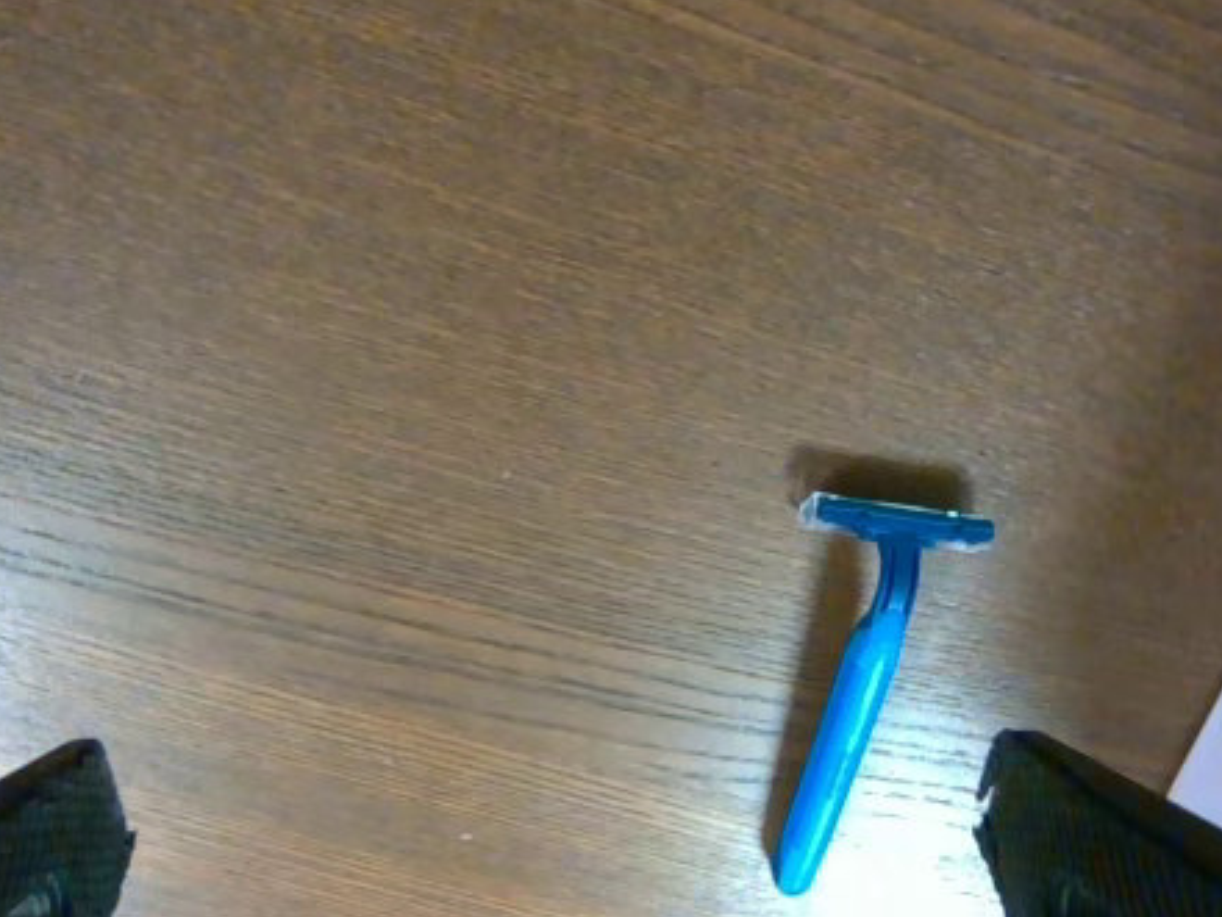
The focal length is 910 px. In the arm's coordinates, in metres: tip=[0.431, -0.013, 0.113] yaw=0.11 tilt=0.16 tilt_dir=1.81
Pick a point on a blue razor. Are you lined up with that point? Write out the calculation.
Blue razor: pixel (909, 529)
Going straight down, the gripper lands at: (572, 456)
Gap right in the picture ≈ 0.077 m
Gap up in the picture ≈ -0.013 m
Picture right, in the arm's axes = (cos(yaw), sin(yaw)) = (cos(0.11), sin(0.11)) = (0.994, 0.110)
Picture up, in the arm's axes = (-sin(yaw), cos(yaw)) = (-0.110, 0.994)
Move = gap right · picture right + gap up · picture up = 0.077 · (0.994, 0.110) + (-0.013) · (-0.110, 0.994) = (0.078, -0.004) m
Target = tip + move = (0.431, -0.013) + (0.078, -0.004) = (0.509, -0.017) m
Length of the move = √(0.078² + (-0.004)²) = 0.078 m
Lined up (within 0.02 m)? 0.078 ≥ 0.02, so no
